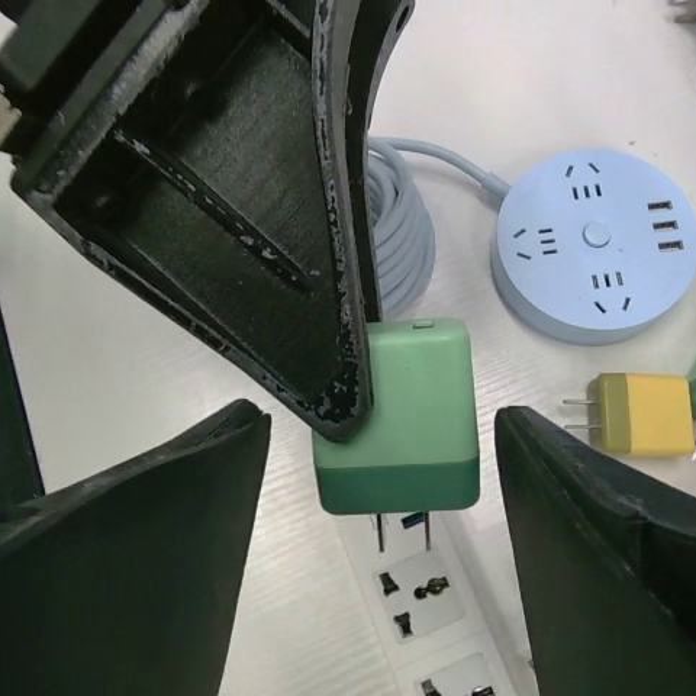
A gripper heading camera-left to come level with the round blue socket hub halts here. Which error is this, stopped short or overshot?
overshot
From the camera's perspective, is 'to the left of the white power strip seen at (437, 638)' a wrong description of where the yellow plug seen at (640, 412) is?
yes
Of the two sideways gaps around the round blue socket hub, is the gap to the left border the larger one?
yes
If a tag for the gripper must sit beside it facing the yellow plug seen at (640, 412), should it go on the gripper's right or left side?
right
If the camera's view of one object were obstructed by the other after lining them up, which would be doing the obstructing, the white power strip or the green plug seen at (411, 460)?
the green plug
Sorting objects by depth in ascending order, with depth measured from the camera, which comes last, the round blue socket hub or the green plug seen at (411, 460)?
the round blue socket hub
